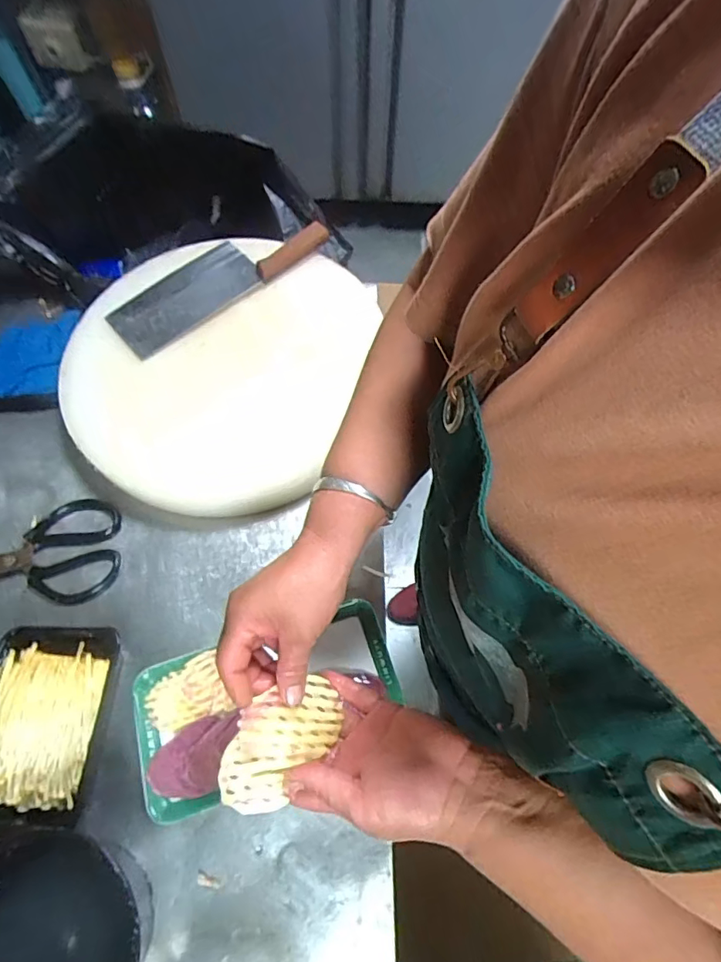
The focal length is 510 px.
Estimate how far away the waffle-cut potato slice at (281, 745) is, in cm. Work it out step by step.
Opposite edges: (328, 679), (225, 806)
Actual size: about 11.7 cm
Apparent size = sqrt((328 - 225)^2 + (806 - 679)^2) = 164 px
Depth = focal length * actual size / apparent size = 510 * 11.7 / 164 = 36.4 cm
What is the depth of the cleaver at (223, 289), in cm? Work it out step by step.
Opposite edges: (123, 341), (318, 221)
Actual size: about 32.0 cm
Apparent size = sqrt((318 - 123)^2 + (341 - 221)^2) = 229 px
Depth = focal length * actual size / apparent size = 510 * 32.0 / 229 = 71.3 cm
